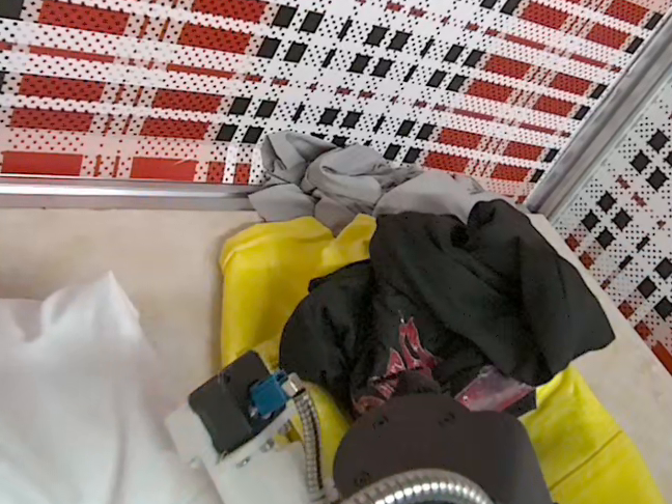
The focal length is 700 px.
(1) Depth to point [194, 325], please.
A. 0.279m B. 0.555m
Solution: B
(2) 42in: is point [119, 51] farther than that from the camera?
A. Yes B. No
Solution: B
